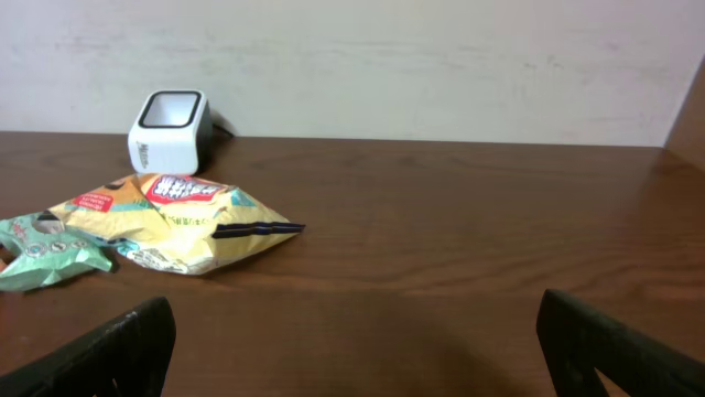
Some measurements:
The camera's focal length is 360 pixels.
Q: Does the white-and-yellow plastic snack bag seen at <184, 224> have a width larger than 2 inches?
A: Yes
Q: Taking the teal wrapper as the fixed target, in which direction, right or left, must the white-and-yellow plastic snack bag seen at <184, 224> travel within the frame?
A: Left
